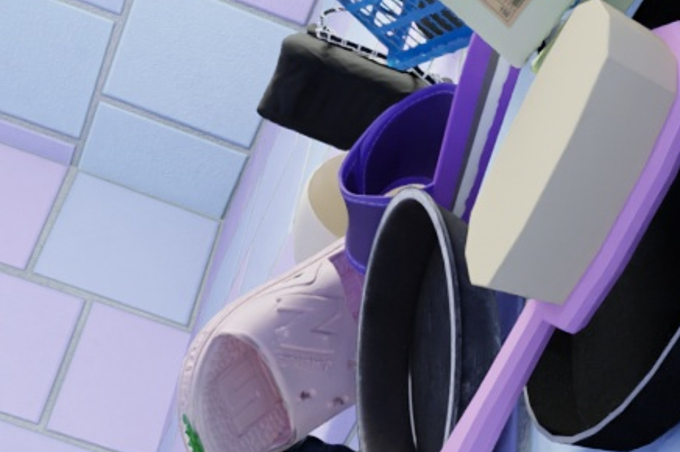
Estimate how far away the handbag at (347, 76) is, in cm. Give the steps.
Opposite edges: (257, 111), (438, 79)
Real size: about 14.7 cm
Size in pixels = sqrt((438 - 257)^2 + (111 - 79)^2) = 184 px
Focal length: about 1430 px
Distance = focal length * real size / size in pixels = 1430 * 14.7 / 184 = 114.2 cm
